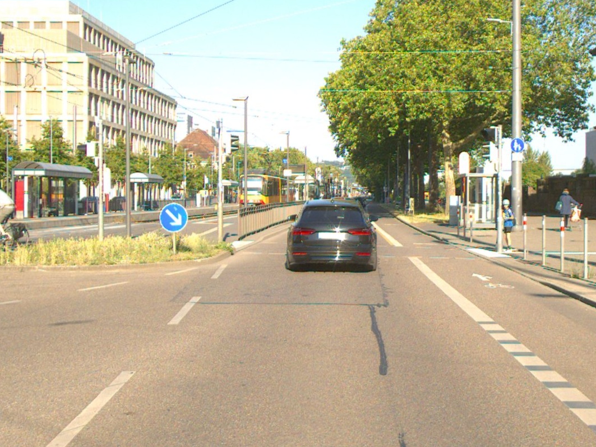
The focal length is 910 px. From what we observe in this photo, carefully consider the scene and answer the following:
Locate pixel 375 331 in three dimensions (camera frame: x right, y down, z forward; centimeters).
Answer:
(92, 121, 1064)

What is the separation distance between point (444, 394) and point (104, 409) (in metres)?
2.65

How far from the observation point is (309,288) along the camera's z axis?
1539 cm

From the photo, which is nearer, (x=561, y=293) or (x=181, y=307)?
(x=181, y=307)

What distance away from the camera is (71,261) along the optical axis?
18761 mm

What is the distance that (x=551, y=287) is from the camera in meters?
16.0

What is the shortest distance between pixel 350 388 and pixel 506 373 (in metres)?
1.60

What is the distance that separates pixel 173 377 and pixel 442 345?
3.19 meters

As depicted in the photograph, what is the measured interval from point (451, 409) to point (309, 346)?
303cm

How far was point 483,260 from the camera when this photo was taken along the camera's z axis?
2268cm

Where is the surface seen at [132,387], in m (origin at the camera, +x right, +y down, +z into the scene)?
(-1.34, 1.27, 7.51)

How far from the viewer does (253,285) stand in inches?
620

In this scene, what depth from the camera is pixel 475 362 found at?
865cm

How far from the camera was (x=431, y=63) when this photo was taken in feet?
172

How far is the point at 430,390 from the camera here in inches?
293

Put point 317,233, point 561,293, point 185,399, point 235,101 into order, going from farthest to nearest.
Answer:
1. point 235,101
2. point 317,233
3. point 561,293
4. point 185,399

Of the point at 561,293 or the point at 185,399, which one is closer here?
the point at 185,399

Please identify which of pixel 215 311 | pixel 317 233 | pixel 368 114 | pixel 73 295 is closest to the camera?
pixel 215 311

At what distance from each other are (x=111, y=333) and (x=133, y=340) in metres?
0.48

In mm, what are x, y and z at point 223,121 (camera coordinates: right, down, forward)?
(-2116, -2794, 26184)

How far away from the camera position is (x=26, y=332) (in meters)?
10.5

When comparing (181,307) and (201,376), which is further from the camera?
(181,307)

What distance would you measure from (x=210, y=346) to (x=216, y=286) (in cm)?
620
